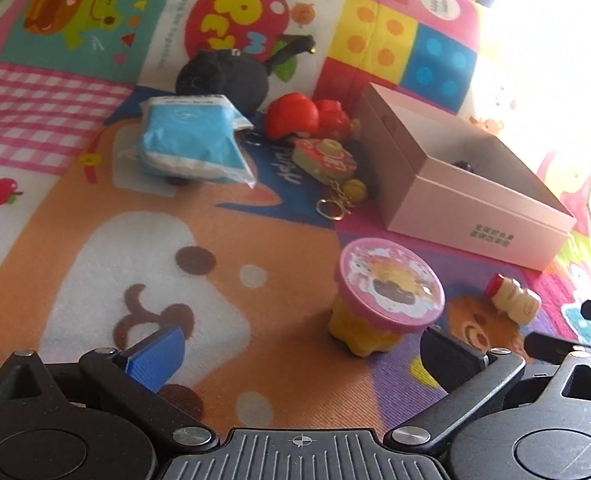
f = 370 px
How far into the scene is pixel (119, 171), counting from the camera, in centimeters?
23.7 cm.
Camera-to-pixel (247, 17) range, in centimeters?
36.3 cm.
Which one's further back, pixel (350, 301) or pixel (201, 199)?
Pixel (201, 199).
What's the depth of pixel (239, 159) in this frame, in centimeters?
22.5 cm.
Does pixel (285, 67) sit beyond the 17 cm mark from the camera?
Yep.
